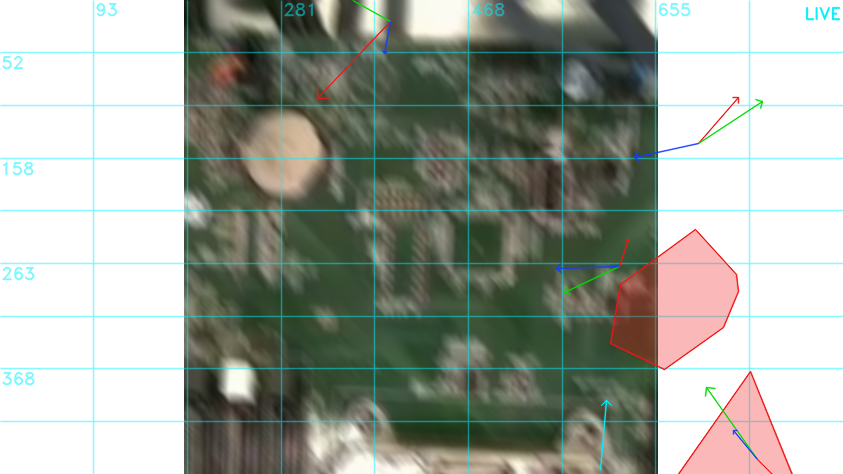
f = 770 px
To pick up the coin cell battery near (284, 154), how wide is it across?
~0.020 metres
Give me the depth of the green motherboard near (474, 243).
~0.194 metres
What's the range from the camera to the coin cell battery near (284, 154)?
~0.187 metres
